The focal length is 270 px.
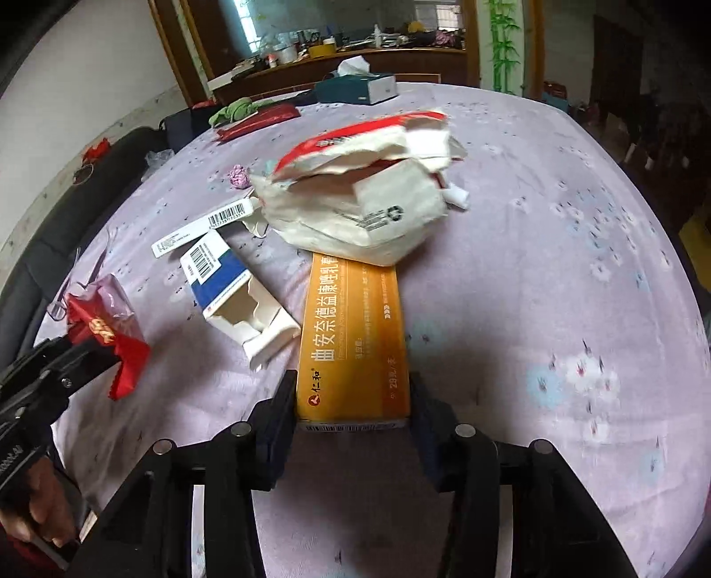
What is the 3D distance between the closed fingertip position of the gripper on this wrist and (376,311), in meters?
0.036

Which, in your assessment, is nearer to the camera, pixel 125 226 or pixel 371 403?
pixel 371 403

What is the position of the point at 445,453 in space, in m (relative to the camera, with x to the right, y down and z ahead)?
(0.027, 0.043, 0.068)

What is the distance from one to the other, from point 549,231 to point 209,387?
26.3cm

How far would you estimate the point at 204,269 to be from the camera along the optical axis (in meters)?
0.150

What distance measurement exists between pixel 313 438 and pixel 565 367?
0.138 meters

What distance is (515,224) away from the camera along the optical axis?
0.575 ft

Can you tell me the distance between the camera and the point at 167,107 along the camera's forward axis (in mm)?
1070

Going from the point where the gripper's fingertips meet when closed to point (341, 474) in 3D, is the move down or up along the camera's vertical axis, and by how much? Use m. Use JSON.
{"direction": "down", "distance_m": 0.040}

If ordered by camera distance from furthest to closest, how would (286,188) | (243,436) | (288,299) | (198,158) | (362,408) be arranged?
1. (198,158)
2. (288,299)
3. (286,188)
4. (362,408)
5. (243,436)

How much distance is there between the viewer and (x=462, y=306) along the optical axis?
0.146 m

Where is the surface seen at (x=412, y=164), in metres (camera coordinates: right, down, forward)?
(0.025, -0.058, 0.098)

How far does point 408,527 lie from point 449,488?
5.2 cm

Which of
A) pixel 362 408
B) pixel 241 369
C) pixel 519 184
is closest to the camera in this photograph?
pixel 362 408

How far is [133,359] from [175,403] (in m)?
0.072

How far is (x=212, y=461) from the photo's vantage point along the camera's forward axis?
0.061m

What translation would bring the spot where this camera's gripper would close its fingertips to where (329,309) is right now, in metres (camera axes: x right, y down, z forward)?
(-0.011, -0.035, 0.000)

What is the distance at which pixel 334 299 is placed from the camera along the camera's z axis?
13.2cm

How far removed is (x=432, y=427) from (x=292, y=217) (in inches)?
4.55

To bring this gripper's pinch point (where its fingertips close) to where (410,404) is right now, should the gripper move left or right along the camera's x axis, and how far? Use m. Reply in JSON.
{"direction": "right", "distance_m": 0.022}

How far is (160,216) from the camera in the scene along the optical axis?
29.6cm

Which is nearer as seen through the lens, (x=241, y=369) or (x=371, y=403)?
(x=371, y=403)

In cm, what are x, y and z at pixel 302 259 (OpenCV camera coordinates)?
(-3.3, -3.3, 18.8)

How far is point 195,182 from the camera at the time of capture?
0.330 m

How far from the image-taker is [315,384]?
10.6 centimetres

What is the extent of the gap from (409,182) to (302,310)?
0.318ft

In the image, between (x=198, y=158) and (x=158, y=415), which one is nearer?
(x=158, y=415)
